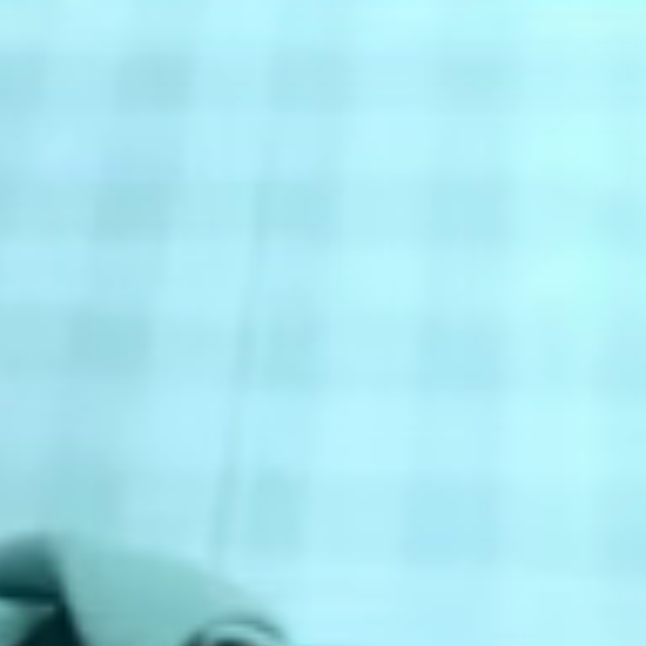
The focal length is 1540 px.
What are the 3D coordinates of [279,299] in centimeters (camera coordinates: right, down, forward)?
(-1.9, -1.0, 68.5)

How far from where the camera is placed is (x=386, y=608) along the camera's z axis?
2.018ft

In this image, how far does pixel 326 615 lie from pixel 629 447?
13.8cm

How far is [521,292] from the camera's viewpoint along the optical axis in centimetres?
67.6

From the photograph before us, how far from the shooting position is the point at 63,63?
2.470 ft

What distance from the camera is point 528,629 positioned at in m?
0.607

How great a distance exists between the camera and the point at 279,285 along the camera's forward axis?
687mm

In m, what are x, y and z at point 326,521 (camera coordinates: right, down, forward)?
(0.001, 0.081, 0.635)

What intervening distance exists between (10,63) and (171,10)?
0.277 ft

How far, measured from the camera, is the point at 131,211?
2.339 feet

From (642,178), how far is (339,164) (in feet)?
0.431

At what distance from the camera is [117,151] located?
0.729m

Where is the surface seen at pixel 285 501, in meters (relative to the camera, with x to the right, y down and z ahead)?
(-0.015, 0.074, 0.641)

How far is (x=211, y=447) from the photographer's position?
65.4 centimetres

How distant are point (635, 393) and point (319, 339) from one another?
0.430 ft

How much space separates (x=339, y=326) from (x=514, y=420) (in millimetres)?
85

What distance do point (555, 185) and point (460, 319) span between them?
0.257 feet

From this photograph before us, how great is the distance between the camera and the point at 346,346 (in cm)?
67.1
